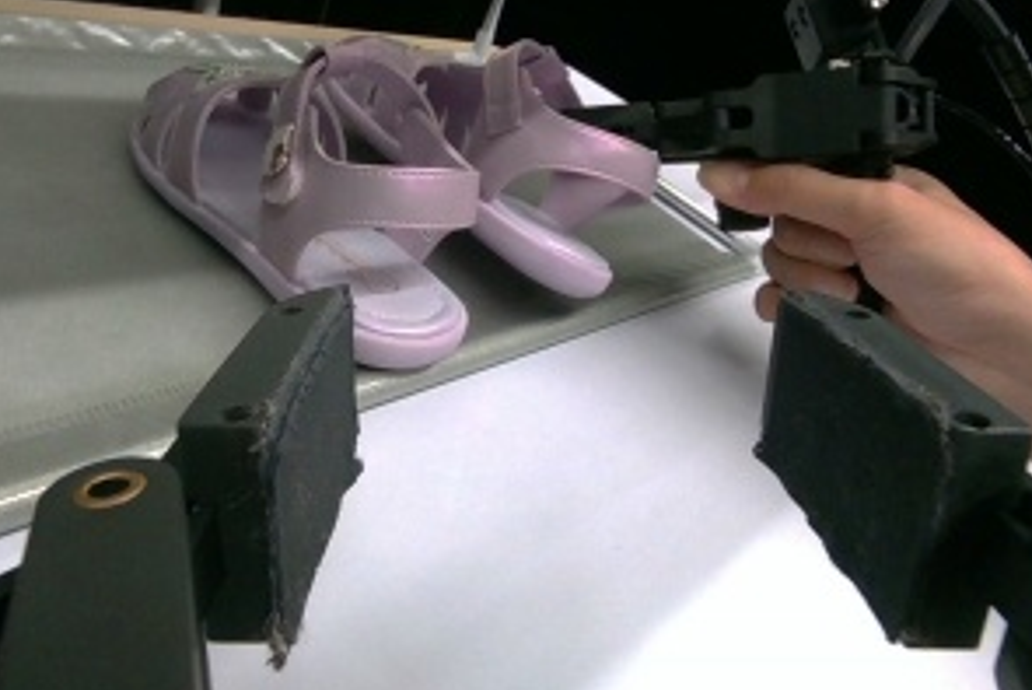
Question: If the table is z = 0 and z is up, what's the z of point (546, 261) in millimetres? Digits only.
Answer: 32

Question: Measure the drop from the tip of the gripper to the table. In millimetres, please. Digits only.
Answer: 99

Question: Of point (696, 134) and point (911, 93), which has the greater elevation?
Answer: point (911, 93)

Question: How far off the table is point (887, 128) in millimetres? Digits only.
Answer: 116

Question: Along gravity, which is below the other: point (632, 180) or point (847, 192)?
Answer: point (632, 180)

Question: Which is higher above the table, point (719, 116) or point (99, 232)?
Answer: point (719, 116)

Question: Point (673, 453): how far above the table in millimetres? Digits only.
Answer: 0

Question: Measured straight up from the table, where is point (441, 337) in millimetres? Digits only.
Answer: 21

